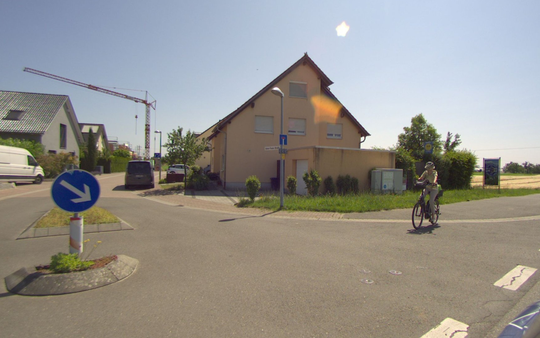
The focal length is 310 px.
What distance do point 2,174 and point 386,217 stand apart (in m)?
22.9

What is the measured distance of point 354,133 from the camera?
85.1 ft

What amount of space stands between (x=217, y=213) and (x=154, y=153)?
62.0 ft

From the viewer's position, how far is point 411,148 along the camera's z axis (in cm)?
2043

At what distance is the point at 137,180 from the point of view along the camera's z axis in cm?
2163

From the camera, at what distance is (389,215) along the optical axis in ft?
34.8

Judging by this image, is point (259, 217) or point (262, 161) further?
point (262, 161)

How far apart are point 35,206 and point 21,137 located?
21896 millimetres

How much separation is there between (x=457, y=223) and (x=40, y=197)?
61.4 ft

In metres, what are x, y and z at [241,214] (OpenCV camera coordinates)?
(-1.06, 1.64, 11.60)

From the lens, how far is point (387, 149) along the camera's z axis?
19746 millimetres

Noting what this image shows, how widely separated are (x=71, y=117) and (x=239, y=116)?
85.3 feet

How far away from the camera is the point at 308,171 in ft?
56.6

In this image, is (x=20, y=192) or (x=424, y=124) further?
(x=424, y=124)

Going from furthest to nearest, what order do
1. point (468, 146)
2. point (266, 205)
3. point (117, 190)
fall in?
point (468, 146) > point (117, 190) > point (266, 205)

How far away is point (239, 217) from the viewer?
33.9 ft

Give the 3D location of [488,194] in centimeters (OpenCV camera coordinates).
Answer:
(1329, 147, 1859)

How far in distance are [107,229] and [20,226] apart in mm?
2632

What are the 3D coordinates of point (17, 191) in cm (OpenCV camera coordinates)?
(-1515, 128, 1849)

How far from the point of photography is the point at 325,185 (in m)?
16.3

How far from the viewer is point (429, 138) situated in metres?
23.2

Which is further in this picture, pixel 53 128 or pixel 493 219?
pixel 53 128

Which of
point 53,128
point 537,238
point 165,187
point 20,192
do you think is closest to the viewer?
point 537,238
